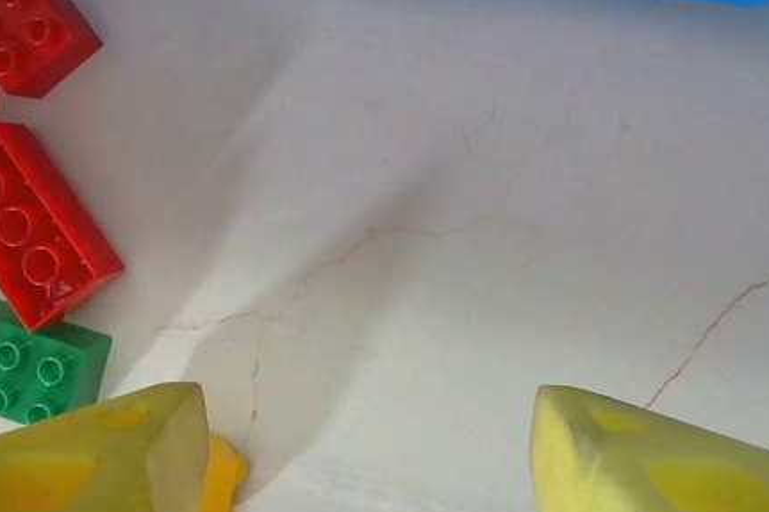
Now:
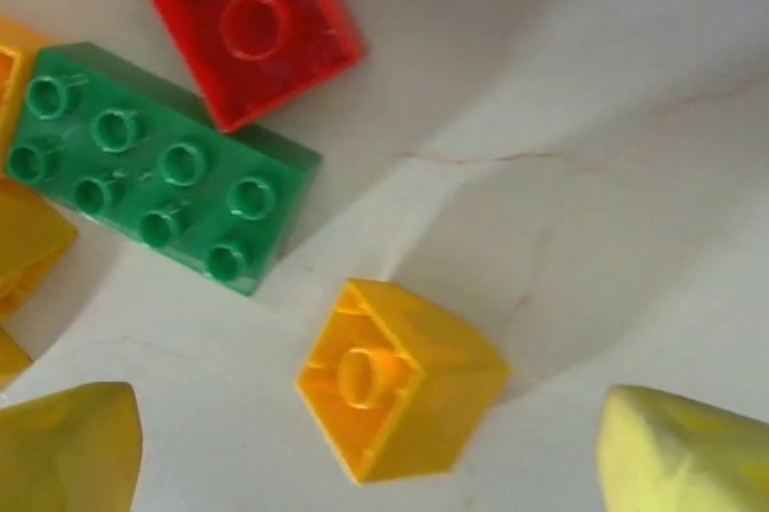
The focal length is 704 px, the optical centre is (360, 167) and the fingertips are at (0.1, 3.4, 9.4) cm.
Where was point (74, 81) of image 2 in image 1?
out of view
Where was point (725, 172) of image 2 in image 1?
[353, 308]
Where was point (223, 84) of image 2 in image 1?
[27, 302]
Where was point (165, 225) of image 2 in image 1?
[1, 397]
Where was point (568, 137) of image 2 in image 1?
[256, 300]
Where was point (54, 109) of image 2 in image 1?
out of view
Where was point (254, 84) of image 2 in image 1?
[45, 299]
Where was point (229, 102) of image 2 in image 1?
[31, 312]
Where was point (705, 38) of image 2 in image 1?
[321, 227]
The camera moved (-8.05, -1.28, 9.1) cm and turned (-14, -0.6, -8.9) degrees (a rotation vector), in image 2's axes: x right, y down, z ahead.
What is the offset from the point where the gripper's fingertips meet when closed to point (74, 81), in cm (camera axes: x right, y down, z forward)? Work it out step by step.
Match in image 1: out of view, so can't triangulate
Depth: about 14.6 cm
Right of the camera = (x - centre x) * depth / focal length = (74 - 360) * 14.6 / 704 = -5.9 cm
Down from the camera = (y - centre y) * depth / focal length = (81 - 167) * 14.6 / 704 = -1.8 cm
Offset = (right, down, depth) - fingertips = (-5.9, -1.8, 14.6) - (0.1, 3.4, 9.4) = (-6.0, -5.2, 5.2) cm
Between the fingers? no
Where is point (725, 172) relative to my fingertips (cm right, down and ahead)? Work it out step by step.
Match in image 1: (353, 308)
Lens distortion: small
Corrected for the turn = (353, 308) rotated by (14, 0.6, 8.9) degrees = (352, 133)
Shift in x = 352 - 725 = -373 px
Pixels from centre = 352 - 360 = -8 px
Depth = (focal length * move right - pixels from centre * move ahead) / shift = (704 * (-8.05) - (-8) * 9.1) / (-373) = (-5667.2 - (-72.8)) / (-373) = -5594.4 / (-373) = 15.0 cm
Right of the camera = (x - centre x) * depth / focal length = (725 - 360) * 15.0 / 704 = 7.8 cm
Down from the camera = (y - centre y) * depth / focal length = (172 - 167) * 15.0 / 704 = 0.1 cm
Offset = (right, down, depth) - fingertips = (7.8, 0.1, 15.0) - (0.1, 3.4, 9.4) = (7.7, -3.3, 5.6) cm
Between the fingers? no
